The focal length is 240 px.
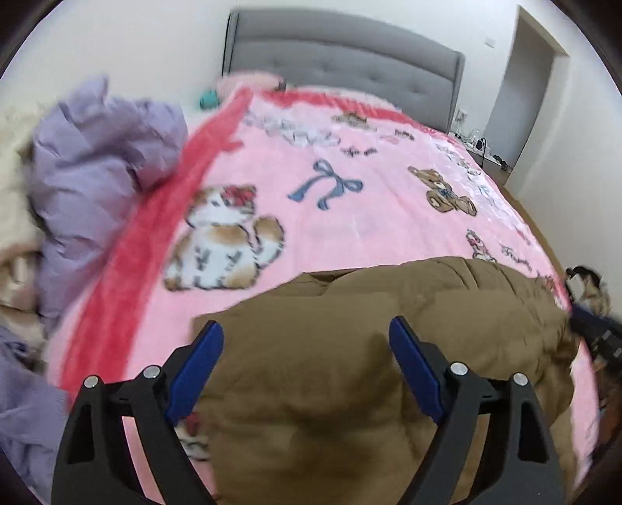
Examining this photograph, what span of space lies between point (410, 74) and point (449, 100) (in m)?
0.335

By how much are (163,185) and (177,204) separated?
8.5 cm

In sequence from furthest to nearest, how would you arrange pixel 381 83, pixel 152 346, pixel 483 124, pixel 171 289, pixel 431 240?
1. pixel 483 124
2. pixel 381 83
3. pixel 431 240
4. pixel 171 289
5. pixel 152 346

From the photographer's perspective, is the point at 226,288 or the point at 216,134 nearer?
the point at 226,288

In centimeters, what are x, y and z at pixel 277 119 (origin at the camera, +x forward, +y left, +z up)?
(74.4, 10.7, 51.2)

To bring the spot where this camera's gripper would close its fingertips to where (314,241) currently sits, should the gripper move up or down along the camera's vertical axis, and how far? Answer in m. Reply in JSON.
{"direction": "up", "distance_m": 0.069}

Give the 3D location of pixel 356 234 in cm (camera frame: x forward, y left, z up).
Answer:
(40.0, -8.3, 4.8)

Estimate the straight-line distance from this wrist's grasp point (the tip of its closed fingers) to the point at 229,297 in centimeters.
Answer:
18.8

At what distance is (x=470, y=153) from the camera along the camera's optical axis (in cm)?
120.8

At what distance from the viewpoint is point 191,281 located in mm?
295

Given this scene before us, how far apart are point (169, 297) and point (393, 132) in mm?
955

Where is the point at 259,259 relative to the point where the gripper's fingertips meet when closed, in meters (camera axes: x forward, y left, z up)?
(0.207, 0.069, 0.039)

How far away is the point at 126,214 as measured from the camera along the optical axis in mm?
332

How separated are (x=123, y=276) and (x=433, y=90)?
1.807 m

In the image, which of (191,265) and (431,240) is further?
(431,240)

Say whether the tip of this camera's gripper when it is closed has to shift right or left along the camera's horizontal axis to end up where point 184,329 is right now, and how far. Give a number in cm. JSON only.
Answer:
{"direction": "left", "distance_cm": 14.8}

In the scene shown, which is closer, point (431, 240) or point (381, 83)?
point (431, 240)

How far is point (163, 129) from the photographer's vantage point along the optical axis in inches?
12.29

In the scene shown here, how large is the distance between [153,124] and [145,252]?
215 millimetres

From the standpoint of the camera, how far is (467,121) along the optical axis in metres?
1.362

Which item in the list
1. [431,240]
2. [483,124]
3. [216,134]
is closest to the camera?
[431,240]

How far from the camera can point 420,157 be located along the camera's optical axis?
69.7cm

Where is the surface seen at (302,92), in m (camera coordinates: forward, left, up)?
(0.944, 0.027, 0.819)

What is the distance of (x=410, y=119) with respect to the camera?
3.348ft

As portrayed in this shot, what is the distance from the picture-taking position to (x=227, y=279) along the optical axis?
1.005 feet

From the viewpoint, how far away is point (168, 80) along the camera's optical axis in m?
0.610

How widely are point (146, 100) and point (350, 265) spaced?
1.465 ft
